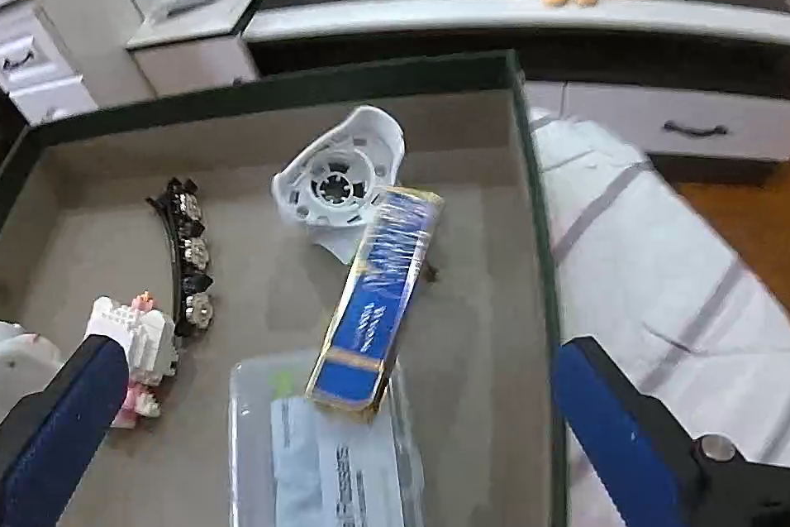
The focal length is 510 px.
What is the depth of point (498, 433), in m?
0.159
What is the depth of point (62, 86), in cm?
98.7
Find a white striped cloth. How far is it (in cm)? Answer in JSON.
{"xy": [660, 293], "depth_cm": 17.3}
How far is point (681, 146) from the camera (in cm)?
90.2
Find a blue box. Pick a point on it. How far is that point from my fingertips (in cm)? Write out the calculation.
Where the fingertips would meet: at (341, 337), depth ≈ 12.9 cm
Blue box: at (377, 299), depth ≈ 16.0 cm
Forward = object depth - fingertip depth = 16.0 - 12.9 = 3.1 cm
Right of the fingertips ≈ 1.1 cm
Down from the fingertips ≈ -0.4 cm
Total distance = √(forward² + right² + down²) = √(3.1² + 1.1² + (-0.4)²) = 3.3 cm
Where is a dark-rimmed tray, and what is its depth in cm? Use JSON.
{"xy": [538, 226], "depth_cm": 15.7}
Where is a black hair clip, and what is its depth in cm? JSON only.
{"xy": [187, 259], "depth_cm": 23.2}
